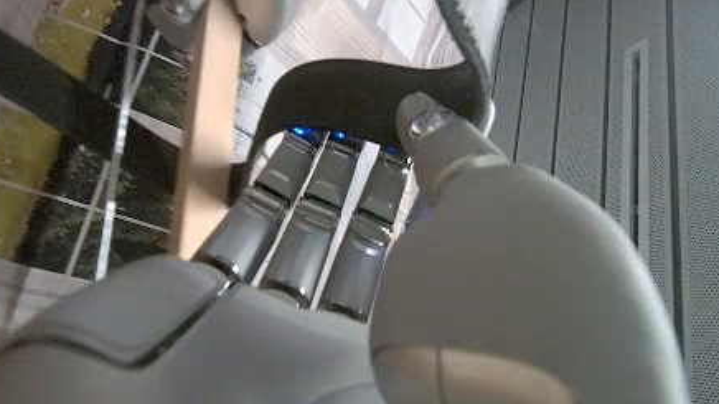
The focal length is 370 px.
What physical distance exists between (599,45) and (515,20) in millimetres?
706

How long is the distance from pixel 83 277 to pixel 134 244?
0.062 meters

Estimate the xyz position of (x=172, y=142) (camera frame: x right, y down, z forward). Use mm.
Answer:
(-235, -67, 462)

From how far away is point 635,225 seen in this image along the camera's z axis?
114.7 centimetres

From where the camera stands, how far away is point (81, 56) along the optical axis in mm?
451

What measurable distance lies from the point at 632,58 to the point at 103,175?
1.690 metres

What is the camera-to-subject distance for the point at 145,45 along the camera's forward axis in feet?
1.545

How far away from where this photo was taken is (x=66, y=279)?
1.343ft

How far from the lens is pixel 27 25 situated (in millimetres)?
444

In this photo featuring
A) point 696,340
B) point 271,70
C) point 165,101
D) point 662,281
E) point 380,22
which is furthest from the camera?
point 662,281

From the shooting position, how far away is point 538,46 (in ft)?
6.176

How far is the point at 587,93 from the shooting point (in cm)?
150.9

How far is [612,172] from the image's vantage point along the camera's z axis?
1.282 m

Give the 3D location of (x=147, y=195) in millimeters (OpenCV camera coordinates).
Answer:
(-261, -6, 448)

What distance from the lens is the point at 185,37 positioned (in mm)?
247

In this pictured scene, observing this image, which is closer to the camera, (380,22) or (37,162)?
(37,162)

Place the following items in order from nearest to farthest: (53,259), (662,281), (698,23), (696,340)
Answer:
(53,259) < (696,340) < (662,281) < (698,23)

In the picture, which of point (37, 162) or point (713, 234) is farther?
point (713, 234)

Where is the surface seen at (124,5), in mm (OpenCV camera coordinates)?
(-299, -228, 477)

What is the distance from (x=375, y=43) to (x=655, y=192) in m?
1.006

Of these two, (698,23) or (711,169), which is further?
(698,23)

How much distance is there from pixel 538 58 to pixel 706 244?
1.153m

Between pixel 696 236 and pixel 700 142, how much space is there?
269 millimetres
